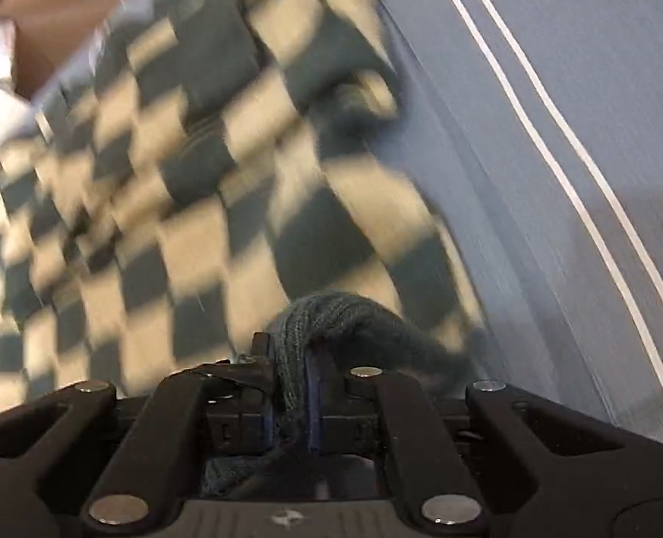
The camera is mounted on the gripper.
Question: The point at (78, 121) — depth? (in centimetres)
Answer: around 41.1 centimetres

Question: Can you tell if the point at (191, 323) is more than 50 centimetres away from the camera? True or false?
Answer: false

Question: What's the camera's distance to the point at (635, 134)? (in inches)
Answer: around 7.4 inches

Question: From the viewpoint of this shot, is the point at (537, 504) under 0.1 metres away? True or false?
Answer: true

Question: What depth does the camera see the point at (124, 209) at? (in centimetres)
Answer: around 34.7 centimetres

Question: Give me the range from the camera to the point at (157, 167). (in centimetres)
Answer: around 33.3 centimetres

